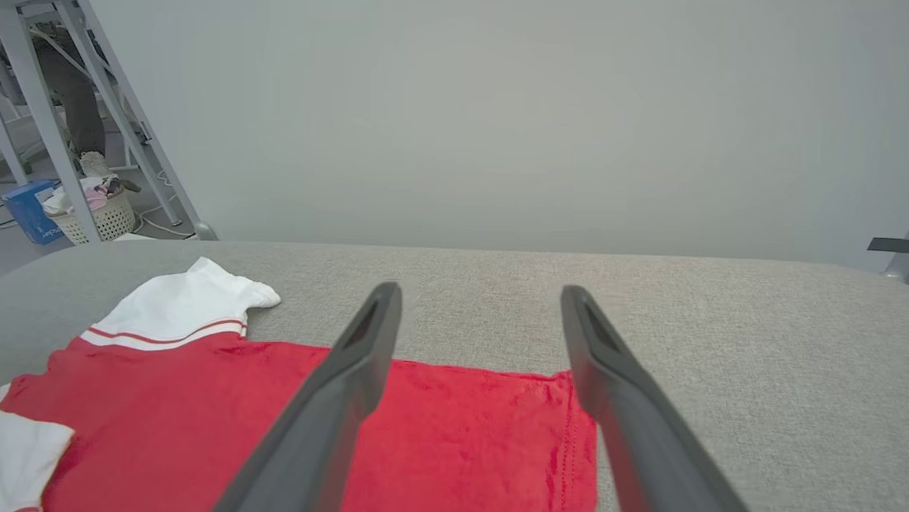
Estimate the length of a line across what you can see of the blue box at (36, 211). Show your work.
Actual span ≈ 23.0 cm
Edges: (24, 184), (50, 242)
Apparent span = √((50 - 24)² + (242 - 184)²) = 64 px
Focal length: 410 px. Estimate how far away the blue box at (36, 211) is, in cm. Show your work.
Depth = focal length × actual span / apparent span = 410 × 23.0 / 64 = 147.3 cm
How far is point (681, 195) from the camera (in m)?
0.54
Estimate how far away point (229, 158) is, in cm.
72.3
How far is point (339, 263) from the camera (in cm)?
43.7
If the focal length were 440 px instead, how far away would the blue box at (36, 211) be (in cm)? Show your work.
Depth = focal length × actual span / apparent span = 440 × 23.0 / 64 = 158.1 cm
